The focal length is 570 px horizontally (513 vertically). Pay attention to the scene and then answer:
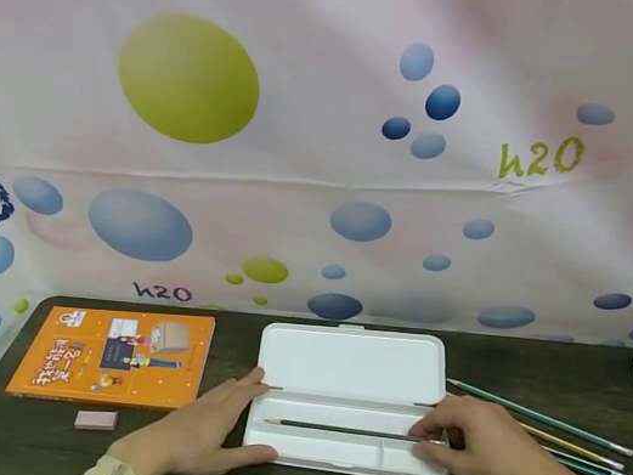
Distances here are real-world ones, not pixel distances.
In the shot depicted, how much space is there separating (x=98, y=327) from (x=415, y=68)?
1.622ft

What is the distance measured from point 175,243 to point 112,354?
0.564ft

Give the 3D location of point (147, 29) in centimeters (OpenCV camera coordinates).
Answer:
(-13.4, -18.2, 45.0)

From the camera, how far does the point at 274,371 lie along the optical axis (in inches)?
25.17

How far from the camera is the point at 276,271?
0.677m

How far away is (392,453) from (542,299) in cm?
25.2

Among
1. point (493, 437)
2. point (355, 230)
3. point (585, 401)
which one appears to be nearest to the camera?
point (493, 437)

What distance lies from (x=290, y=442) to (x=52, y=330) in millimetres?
345

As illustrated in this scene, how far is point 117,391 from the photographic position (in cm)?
61.2

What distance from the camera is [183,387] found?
0.628 m

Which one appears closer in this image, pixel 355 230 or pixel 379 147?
pixel 379 147

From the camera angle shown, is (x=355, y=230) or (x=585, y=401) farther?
(x=585, y=401)

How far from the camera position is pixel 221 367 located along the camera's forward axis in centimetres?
67.7

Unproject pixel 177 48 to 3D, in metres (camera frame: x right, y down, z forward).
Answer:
(-0.113, -0.170, 0.467)

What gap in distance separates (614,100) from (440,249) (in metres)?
0.199

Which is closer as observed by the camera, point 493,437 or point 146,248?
point 493,437

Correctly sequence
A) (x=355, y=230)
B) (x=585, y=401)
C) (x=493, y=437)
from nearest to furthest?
(x=493, y=437) < (x=355, y=230) < (x=585, y=401)

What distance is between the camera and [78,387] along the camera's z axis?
614 mm

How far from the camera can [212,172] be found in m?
0.553

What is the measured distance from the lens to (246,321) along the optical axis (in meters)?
0.754

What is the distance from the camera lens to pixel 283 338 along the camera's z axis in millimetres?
659

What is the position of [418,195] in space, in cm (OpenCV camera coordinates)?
(9.2, -4.2, 56.2)

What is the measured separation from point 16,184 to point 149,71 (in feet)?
0.776
